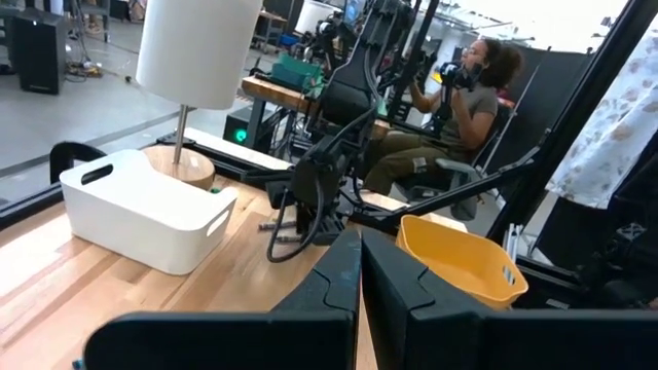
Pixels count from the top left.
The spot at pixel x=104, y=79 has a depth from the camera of 3.61 m.
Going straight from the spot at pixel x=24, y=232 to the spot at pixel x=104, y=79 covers 4.02 m.
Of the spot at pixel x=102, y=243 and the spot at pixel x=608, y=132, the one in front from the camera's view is the spot at pixel x=102, y=243.
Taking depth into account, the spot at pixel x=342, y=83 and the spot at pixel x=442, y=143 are 1.56 m apart.
